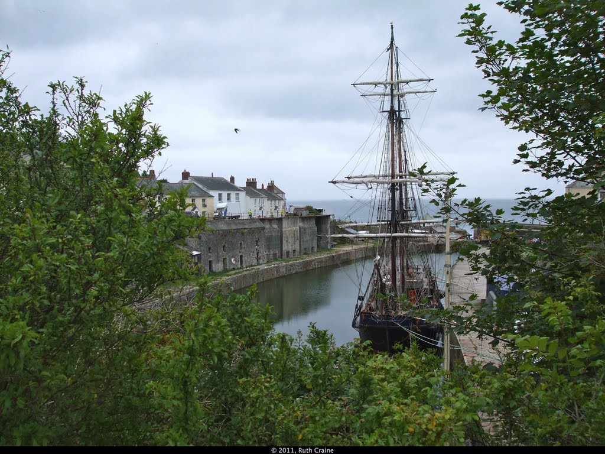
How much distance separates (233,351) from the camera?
5652mm

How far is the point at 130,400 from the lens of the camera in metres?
4.14

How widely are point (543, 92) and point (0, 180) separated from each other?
563cm

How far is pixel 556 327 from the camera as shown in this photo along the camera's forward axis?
12.0ft

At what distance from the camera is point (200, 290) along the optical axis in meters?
4.63

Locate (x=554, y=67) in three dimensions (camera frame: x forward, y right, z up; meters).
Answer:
(4.77, 2.51, 1.58)

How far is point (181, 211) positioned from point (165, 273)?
1.93 ft

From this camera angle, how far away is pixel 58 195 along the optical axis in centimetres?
434

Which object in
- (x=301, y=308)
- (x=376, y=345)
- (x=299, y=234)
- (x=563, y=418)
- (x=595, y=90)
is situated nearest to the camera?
(x=563, y=418)

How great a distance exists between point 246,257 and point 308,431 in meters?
38.2

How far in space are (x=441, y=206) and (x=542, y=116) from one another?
5.44 feet

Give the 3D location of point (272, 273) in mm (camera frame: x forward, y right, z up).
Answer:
(41781, -2649, -4090)

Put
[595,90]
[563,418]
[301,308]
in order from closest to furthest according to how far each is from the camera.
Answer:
1. [563,418]
2. [595,90]
3. [301,308]

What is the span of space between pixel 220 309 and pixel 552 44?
181 inches

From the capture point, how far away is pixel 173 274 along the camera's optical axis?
4.29 metres

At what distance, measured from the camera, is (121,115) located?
4.96 m

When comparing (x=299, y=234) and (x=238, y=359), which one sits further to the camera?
(x=299, y=234)

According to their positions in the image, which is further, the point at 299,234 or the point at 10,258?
the point at 299,234

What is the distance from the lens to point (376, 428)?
4320mm

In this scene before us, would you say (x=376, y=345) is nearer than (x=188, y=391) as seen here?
No

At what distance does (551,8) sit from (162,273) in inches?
166

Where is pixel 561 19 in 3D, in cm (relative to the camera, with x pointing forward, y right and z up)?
(470, 254, 203)

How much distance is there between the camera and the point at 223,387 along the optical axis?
5.37 meters
